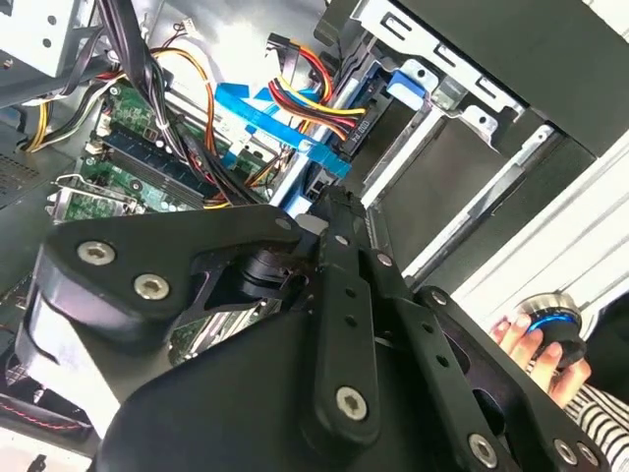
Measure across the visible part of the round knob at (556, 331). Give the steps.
True span ≈ 7.6 cm
Edge pixels: (540, 293), (571, 363)
Apparent span = √((571 − 540)² + (363 − 293)²) = 77 px
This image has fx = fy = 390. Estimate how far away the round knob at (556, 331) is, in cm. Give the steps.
Distance from the camera = focal length × true span / apparent span = 390 × 7.6 / 77 = 38.5 cm
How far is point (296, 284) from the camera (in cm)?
11.2
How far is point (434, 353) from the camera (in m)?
0.08
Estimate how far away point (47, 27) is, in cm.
16.2
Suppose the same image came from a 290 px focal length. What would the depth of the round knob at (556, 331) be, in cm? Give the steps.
Distance from the camera = focal length × true span / apparent span = 290 × 7.6 / 77 = 28.6 cm
